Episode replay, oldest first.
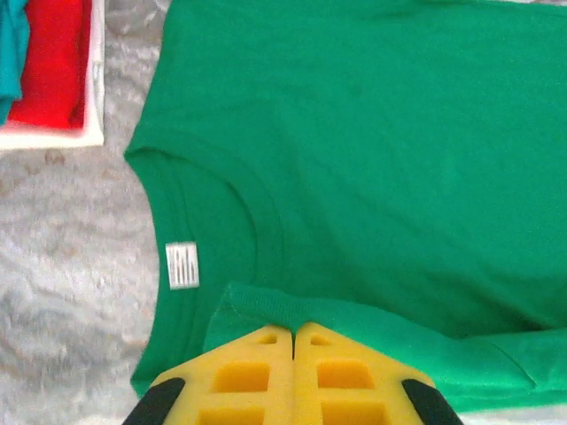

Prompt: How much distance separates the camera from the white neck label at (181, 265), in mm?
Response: roughly 255 millimeters

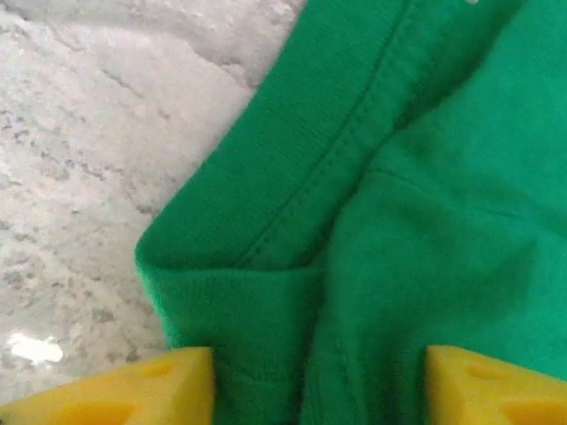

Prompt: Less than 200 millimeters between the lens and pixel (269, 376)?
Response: yes

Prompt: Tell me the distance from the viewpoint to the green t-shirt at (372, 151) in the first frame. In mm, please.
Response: roughly 288 millimeters

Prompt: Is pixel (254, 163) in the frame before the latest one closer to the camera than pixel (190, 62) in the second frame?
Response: no

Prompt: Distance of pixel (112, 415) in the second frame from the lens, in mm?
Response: roughly 74 millimeters

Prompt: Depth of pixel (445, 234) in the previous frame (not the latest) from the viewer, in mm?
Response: roughly 281 millimeters

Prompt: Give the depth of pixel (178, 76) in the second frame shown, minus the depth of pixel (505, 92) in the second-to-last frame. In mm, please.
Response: -227 millimeters

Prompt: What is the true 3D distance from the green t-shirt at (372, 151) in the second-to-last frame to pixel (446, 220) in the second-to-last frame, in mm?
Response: roughly 83 millimeters

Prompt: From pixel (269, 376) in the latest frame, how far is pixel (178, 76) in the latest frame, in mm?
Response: roughly 57 millimeters

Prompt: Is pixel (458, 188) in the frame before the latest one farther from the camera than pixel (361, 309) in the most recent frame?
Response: yes

